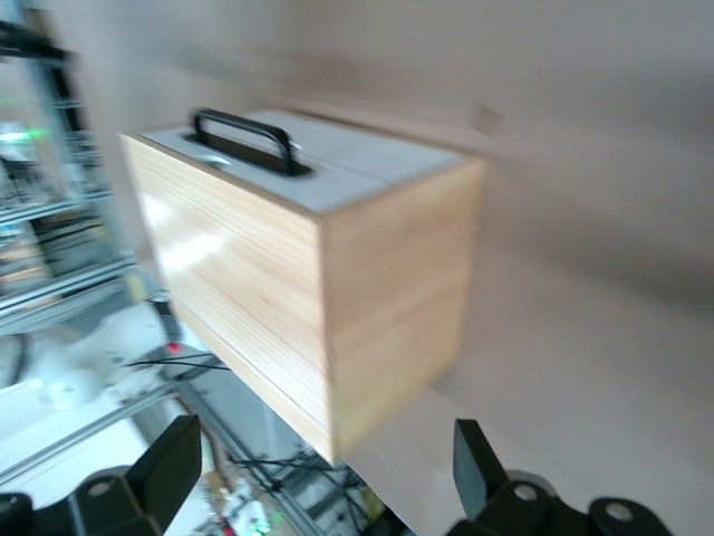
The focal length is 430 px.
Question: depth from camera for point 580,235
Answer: 357 millimetres

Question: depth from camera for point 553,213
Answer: 367 millimetres

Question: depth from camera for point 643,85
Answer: 288 millimetres

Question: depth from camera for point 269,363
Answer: 432 millimetres

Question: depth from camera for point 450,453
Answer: 612 millimetres

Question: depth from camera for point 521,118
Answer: 356 millimetres

